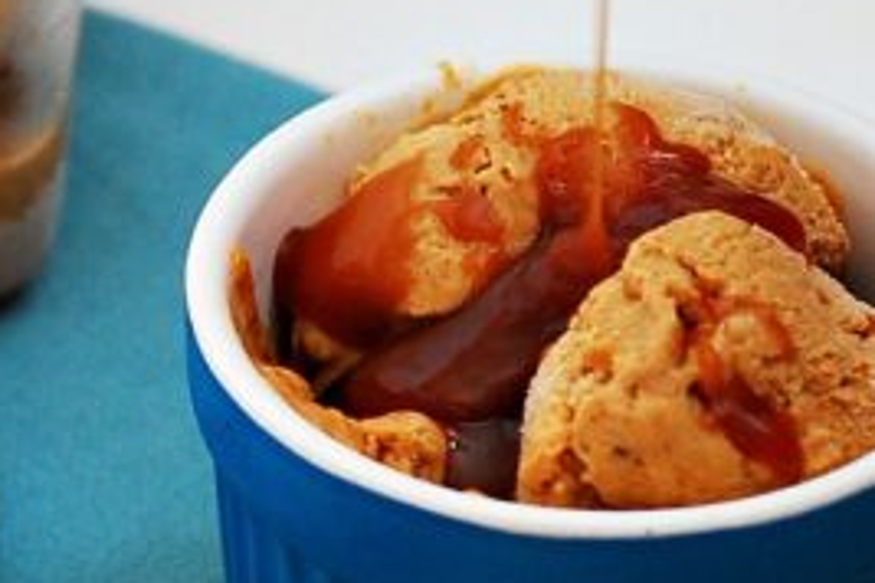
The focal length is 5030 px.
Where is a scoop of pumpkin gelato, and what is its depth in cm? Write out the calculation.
Location: (503, 185)
Edges: (339, 211), (791, 152)
Span in the image = √((791 - 339)² + (211 - 152)²) = 456 px
Actual span ≈ 5.2 cm
Depth = focal length × actual span / span in the image = 5030 × 5.2 / 456 = 57.4 cm
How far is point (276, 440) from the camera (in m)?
0.547
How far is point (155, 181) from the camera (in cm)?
69.9
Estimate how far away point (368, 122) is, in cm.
59.7
